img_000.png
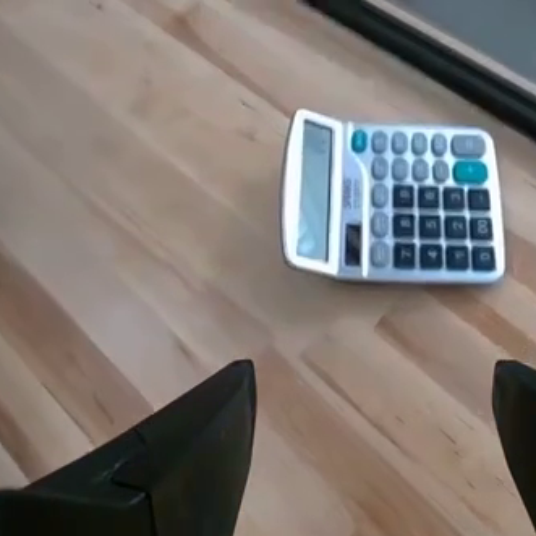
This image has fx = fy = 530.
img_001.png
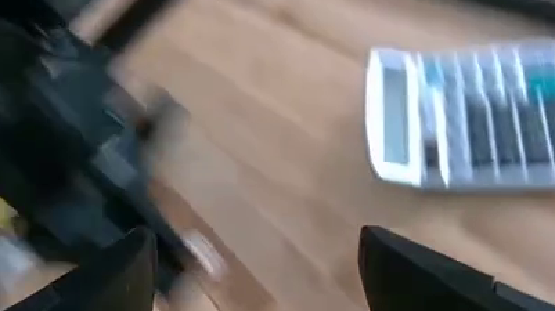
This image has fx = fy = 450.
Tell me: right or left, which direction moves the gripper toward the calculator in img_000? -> right
